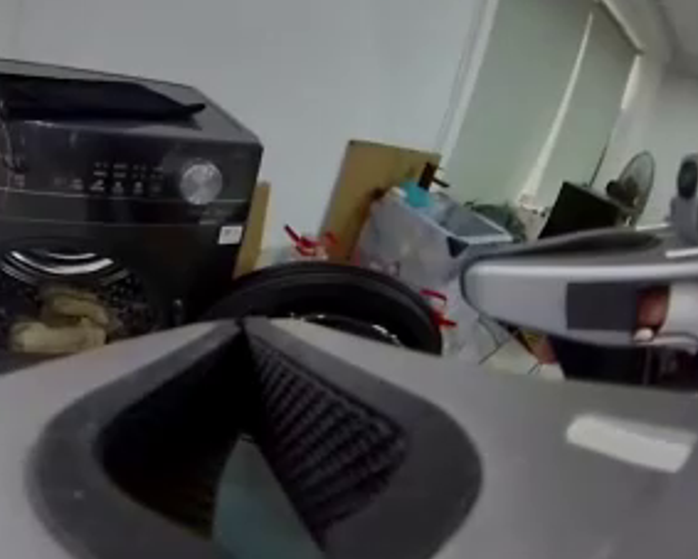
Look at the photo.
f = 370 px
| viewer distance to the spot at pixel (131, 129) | 15.1 in |
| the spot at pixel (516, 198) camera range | 120.6 in |
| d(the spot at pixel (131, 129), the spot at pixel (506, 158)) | 106.9 in |
